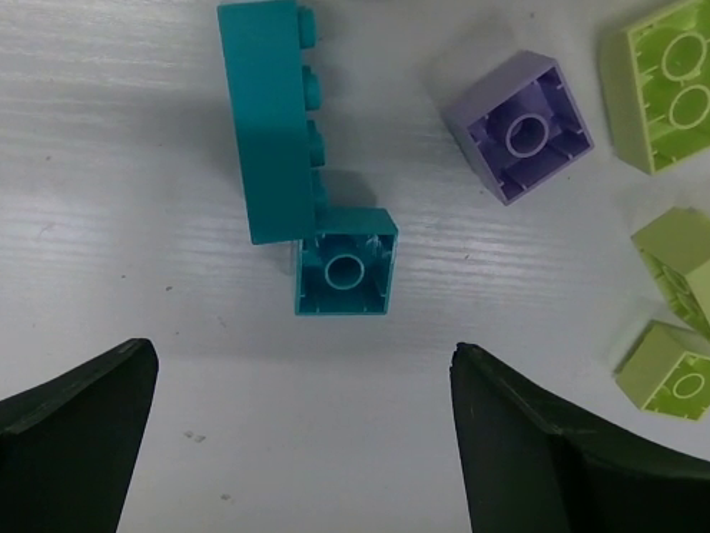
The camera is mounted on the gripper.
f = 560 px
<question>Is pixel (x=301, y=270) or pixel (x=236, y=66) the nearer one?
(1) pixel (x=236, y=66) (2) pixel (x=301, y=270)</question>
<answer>1</answer>
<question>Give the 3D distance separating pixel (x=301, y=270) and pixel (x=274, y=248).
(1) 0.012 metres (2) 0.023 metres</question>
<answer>2</answer>
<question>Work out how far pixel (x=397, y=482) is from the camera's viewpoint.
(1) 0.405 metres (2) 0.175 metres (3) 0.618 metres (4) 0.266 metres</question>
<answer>4</answer>
